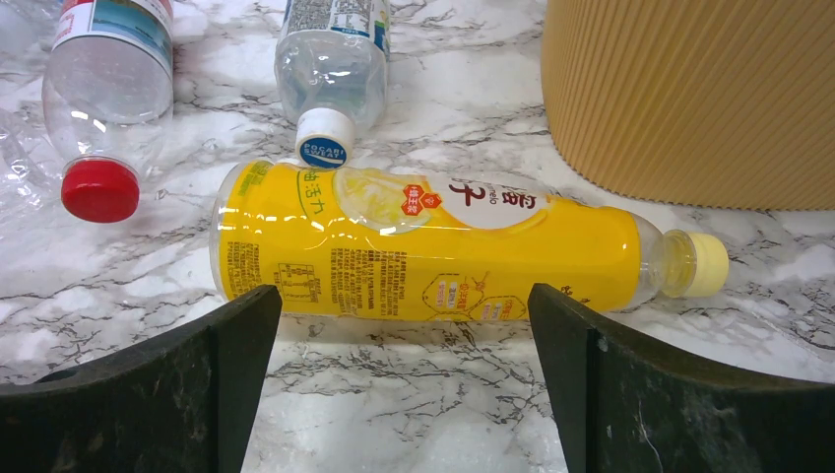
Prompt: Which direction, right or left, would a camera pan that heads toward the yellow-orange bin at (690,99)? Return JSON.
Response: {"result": "right"}

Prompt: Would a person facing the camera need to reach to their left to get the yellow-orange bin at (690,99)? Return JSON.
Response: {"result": "yes"}

